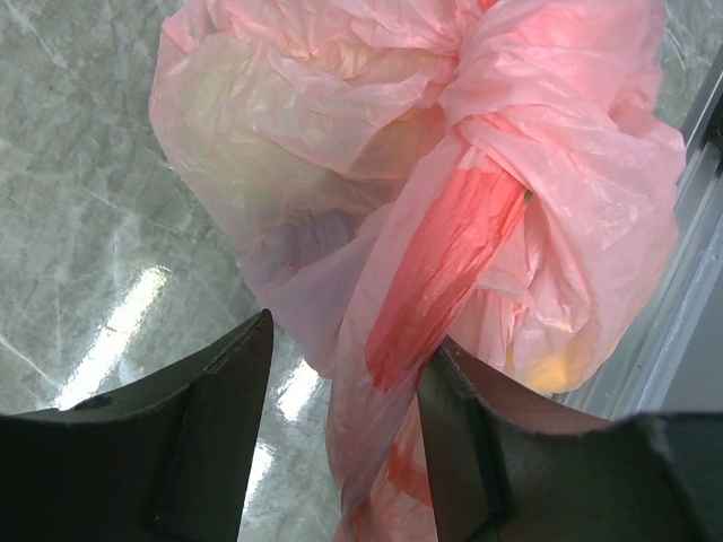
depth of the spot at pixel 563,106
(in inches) 4.9 inches
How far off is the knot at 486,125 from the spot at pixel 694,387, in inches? 15.0 inches
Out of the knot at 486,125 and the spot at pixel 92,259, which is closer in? the knot at 486,125
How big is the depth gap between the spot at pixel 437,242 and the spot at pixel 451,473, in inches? 1.2 inches
